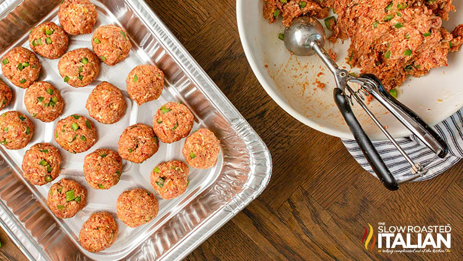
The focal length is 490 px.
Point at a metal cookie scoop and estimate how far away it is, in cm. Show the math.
Location: (346, 96)
Edge pixels: (292, 23), (426, 172)
Apparent size = sqrt((426 - 292)^2 + (172 - 23)^2) = 200 px
Actual size ≈ 20.5 cm
Distance from the camera = focal length * actual size / apparent size = 490 * 20.5 / 200 = 50.2 cm
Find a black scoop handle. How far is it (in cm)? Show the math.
Location: (364, 142)
Edge pixels: (335, 88), (393, 189)
Apparent size = sqrt((393 - 335)^2 + (189 - 88)^2) = 116 px
Actual size ≈ 11.5 cm
Distance from the camera = focal length * actual size / apparent size = 490 * 11.5 / 116 = 48.6 cm
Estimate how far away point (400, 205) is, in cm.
64.3
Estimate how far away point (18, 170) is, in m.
0.627
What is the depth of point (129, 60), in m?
0.630
